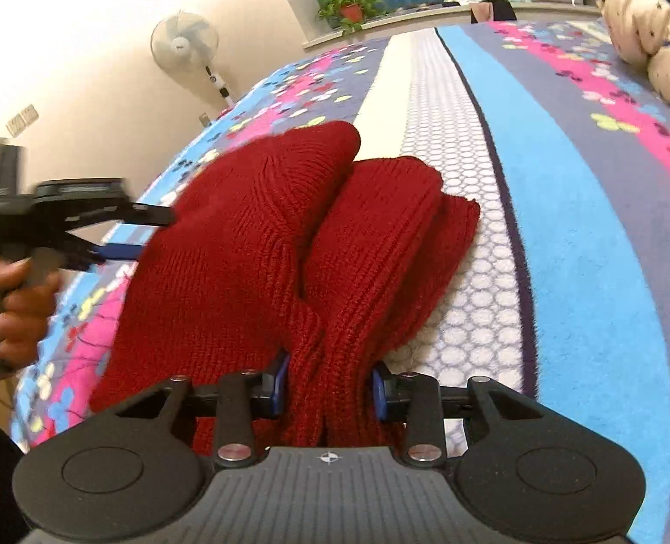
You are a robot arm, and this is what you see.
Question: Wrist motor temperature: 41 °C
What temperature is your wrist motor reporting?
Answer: 41 °C

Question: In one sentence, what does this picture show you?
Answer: It shows a red knitted item held between black gripper jaws over a colourful striped and floral cover, with a second black tool coming in from the left.

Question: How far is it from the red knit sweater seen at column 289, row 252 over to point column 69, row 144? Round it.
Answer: 67 inches

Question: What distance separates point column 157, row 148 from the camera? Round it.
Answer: 63 inches

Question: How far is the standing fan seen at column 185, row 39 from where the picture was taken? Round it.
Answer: 54 inches

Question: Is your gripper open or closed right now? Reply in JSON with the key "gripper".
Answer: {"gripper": "closed"}

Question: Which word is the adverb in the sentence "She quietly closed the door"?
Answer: Quietly

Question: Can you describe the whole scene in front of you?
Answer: A red ribbed knit item is bunched up between my gripper's jaws, above a bed-like surface covered in striped and floral fabric. At the left, a hand is beside another black gripper-like device that reaches towards the knit. A white fan stands near the wall behind, and a potted plant sits by the window ledge.

